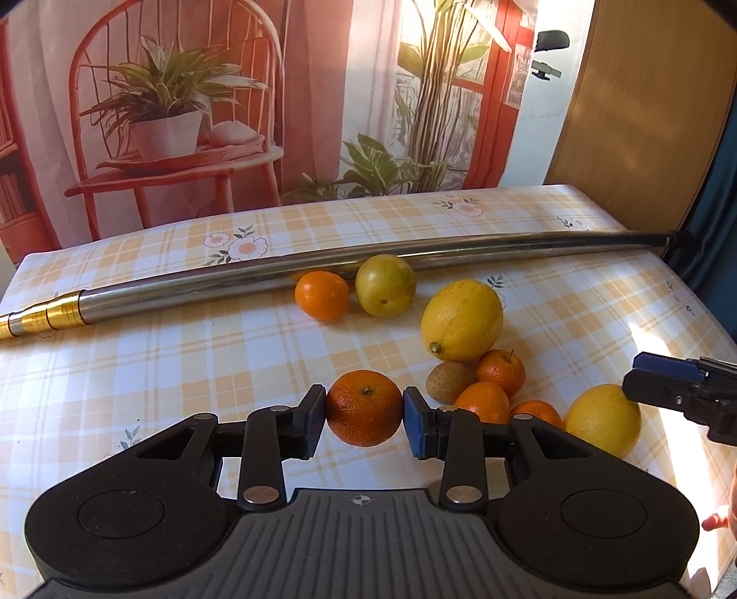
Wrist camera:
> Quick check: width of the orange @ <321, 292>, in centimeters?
3.9 centimeters.
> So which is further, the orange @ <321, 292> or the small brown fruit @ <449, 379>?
The orange.
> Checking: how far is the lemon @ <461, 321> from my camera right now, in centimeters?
21.1 centimeters.
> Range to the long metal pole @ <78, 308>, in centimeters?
21.1 centimeters.
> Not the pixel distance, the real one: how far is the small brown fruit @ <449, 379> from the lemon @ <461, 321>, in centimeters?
3.7 centimeters.
